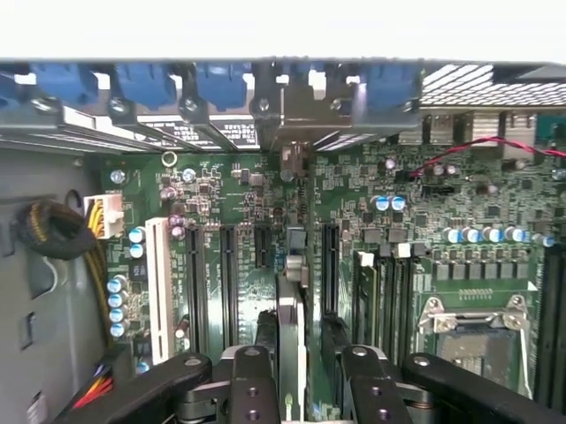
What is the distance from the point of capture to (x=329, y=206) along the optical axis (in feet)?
0.70

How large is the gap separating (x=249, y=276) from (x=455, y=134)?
146mm

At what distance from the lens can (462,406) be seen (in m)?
0.08

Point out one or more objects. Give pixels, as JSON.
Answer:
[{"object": "gpu", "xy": [290, 331]}]

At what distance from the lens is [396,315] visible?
220mm

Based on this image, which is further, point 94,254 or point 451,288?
point 451,288

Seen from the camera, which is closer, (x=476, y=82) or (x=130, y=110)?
(x=130, y=110)

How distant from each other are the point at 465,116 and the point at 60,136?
0.623 ft

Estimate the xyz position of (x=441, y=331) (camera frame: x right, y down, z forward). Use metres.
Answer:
(0.100, 0.073, 0.218)

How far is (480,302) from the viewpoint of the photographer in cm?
22.3

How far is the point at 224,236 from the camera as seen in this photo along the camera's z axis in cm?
20.7

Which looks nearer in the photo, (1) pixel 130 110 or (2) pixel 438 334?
(1) pixel 130 110

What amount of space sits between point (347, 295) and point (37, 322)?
0.540 ft

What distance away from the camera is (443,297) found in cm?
22.1

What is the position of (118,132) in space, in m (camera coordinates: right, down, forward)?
(-0.061, -0.031, 0.130)

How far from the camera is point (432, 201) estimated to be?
215 millimetres

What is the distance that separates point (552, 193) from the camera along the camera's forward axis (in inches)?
8.57

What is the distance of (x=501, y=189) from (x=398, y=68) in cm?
17.2
